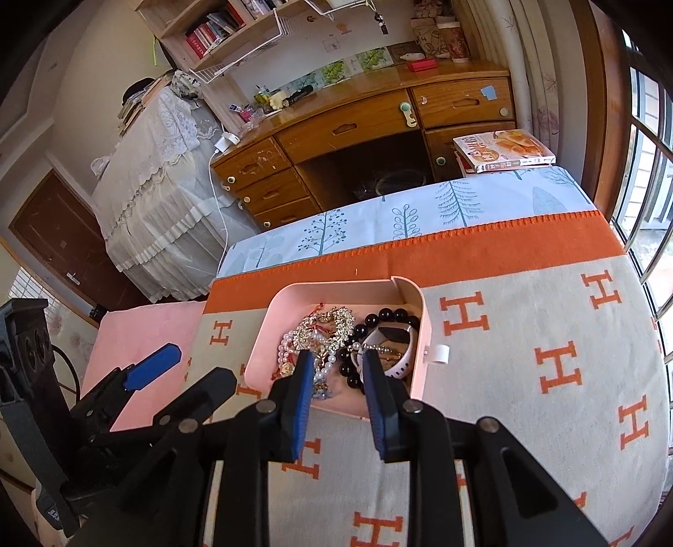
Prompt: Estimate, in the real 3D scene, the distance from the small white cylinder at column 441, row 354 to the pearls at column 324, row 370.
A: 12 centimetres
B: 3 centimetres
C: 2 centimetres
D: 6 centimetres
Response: A

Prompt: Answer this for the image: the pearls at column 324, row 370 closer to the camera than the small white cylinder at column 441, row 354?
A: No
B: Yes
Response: A

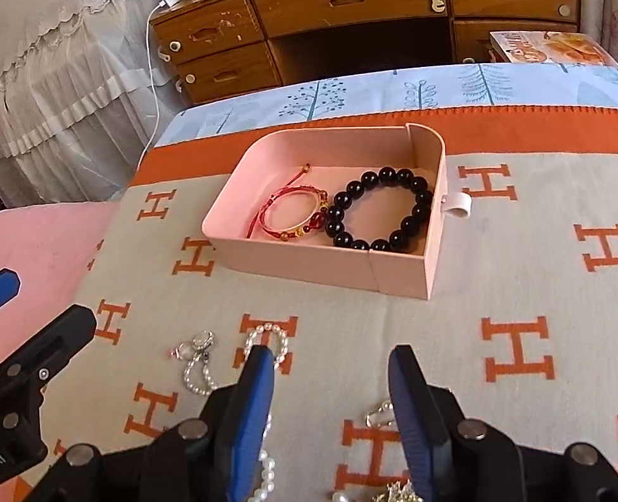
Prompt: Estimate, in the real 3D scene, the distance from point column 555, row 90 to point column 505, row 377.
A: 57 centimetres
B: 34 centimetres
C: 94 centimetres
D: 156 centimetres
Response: B

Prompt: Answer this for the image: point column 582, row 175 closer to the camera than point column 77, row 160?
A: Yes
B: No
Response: A

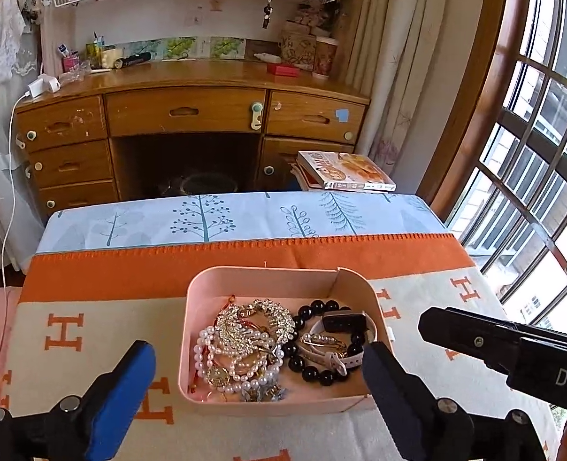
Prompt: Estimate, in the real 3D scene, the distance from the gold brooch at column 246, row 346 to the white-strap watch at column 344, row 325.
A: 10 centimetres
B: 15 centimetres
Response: A

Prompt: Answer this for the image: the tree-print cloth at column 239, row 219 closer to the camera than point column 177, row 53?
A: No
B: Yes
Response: B

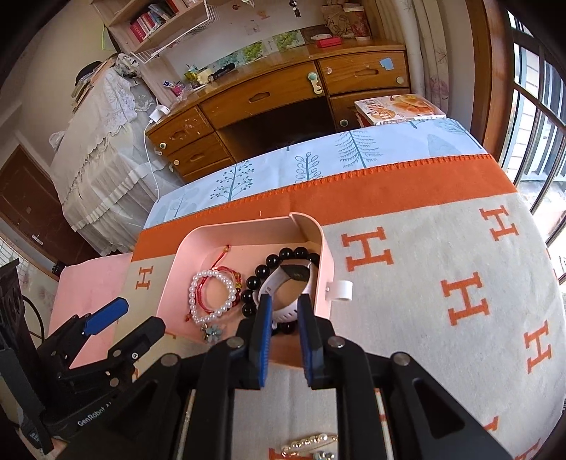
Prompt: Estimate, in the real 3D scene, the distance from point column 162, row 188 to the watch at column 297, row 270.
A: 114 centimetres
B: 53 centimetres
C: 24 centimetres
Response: A

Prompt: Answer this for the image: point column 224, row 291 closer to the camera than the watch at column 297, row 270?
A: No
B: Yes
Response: A

